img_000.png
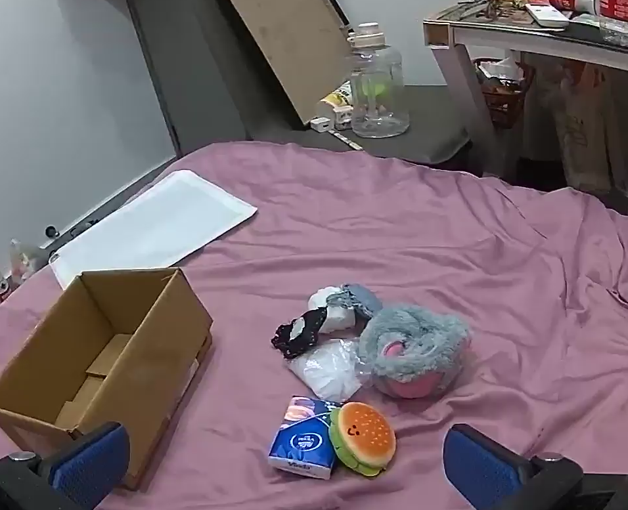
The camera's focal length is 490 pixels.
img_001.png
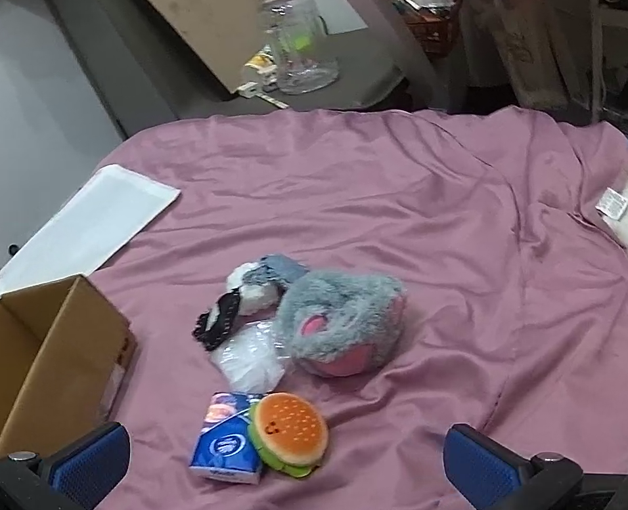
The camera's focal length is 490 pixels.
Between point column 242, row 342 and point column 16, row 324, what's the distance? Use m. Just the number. 0.296
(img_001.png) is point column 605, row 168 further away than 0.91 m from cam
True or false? False
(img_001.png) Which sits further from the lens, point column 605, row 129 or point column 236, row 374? point column 605, row 129
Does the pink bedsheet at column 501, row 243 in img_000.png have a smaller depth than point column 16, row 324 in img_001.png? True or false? False
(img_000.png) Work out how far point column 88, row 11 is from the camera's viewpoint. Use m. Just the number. 1.532
